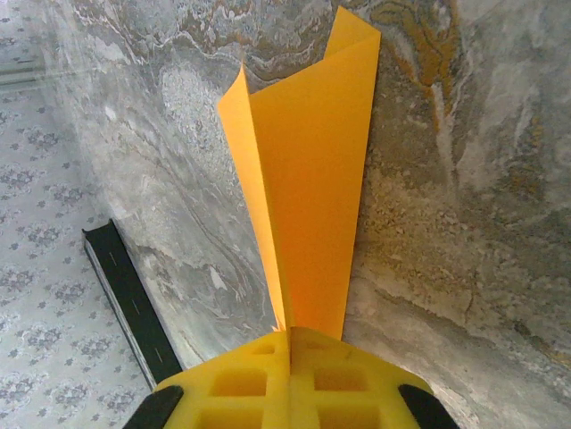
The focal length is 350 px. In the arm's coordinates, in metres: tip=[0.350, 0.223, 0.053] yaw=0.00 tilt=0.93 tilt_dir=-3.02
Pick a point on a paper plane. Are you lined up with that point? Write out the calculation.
Paper plane: at (311, 179)
Spot straight below the gripper: (379, 288)
Gap right in the image ≈ -0.019 m
Gap up in the image ≈ 0.036 m
Image right, in the arm's axes = (cos(yaw), sin(yaw)) = (cos(0.00), sin(0.00)) = (1.000, 0.000)
Image up, in the arm's axes = (-sin(yaw), cos(yaw)) = (0.000, 1.000)
Move = gap right × image right + gap up × image up = -0.019 × (1.000, 0.000) + 0.036 × (0.000, 1.000) = (-0.019, 0.036) m
New position = tip + move = (0.350, 0.223) + (-0.019, 0.036) = (0.331, 0.259) m
Length of the move = √((-0.019)² + 0.036²) = 0.041 m
Lined up (within 0.02 m)? 0.041 ≥ 0.02, so no
